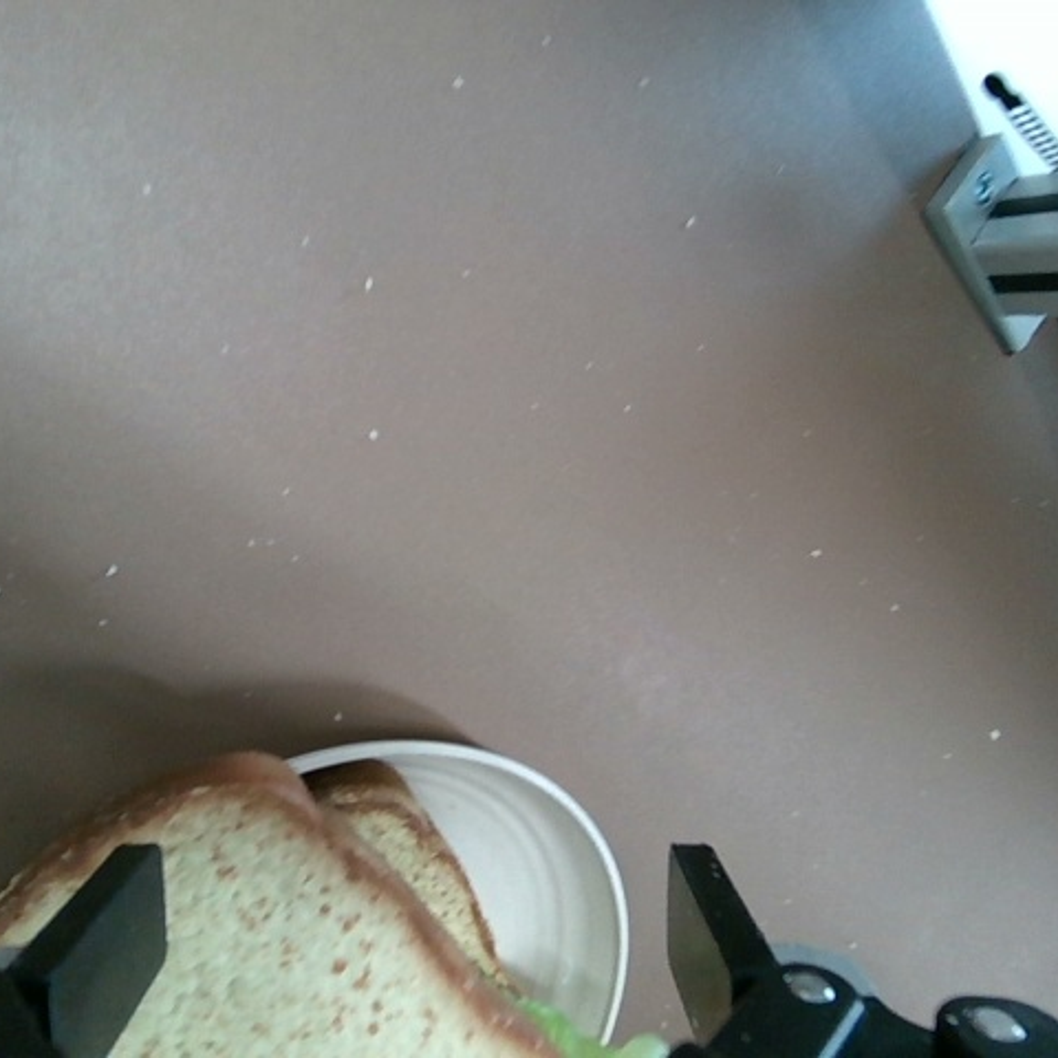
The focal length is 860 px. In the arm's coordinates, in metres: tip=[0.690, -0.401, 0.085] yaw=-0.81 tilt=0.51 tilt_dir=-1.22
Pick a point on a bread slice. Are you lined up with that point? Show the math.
Bread slice: at (305, 948)
Going straight down, the gripper lands at: (289, 681)
Offset right in the picture ≈ -0.017 m
Offset up in the picture ≈ -0.038 m
Picture right, in the arm's axes = (cos(yaw), sin(yaw)) = (cos(-0.81), sin(-0.81)) = (0.689, -0.724)
Picture up, in the arm's axes = (-sin(yaw), cos(yaw)) = (0.724, 0.689)
Move = offset right × picture right + offset up × picture up = -0.017 × (0.689, -0.724) + (-0.038) × (0.724, 0.689) = (-0.039, -0.014) m
New position = tip + move = (0.690, -0.401) + (-0.039, -0.014) = (0.651, -0.415) m
Length of the move = √((-0.039)² + (-0.014)²) = 0.041 m
Lined up (within 0.02 m)? 0.041 ≥ 0.02, so no
